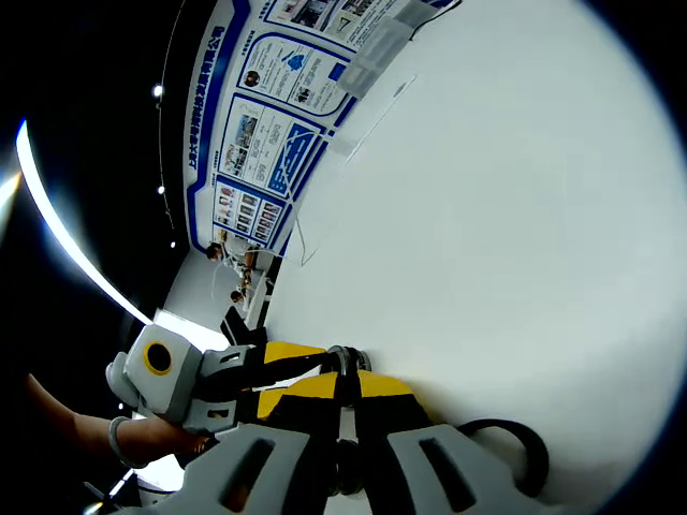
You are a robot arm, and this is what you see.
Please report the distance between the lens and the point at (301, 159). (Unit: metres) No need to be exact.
Roughly 2.27 metres.

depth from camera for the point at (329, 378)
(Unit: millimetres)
95 millimetres or so.

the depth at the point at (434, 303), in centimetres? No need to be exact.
Close to 11 centimetres.

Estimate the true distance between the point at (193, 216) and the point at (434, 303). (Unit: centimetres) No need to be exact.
Roughly 414 centimetres.

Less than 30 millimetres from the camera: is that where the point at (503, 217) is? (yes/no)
No.

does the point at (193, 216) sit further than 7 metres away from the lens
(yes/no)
No.

